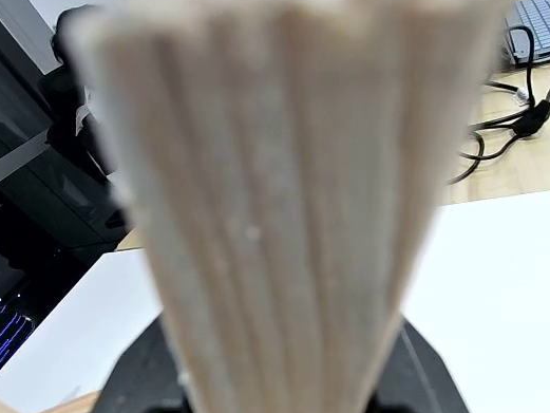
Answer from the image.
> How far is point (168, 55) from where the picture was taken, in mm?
Measured from the camera, point (168, 55) is 38 millimeters away.
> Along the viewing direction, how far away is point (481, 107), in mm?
The depth of point (481, 107) is 446 millimeters.
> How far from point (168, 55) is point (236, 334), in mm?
As the crow flies, point (236, 334) to point (168, 55) is 38 millimeters.
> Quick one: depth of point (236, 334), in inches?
Measured from the camera, point (236, 334) is 1.9 inches away.
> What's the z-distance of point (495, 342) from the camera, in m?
The depth of point (495, 342) is 0.206 meters.
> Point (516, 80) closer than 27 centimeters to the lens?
no
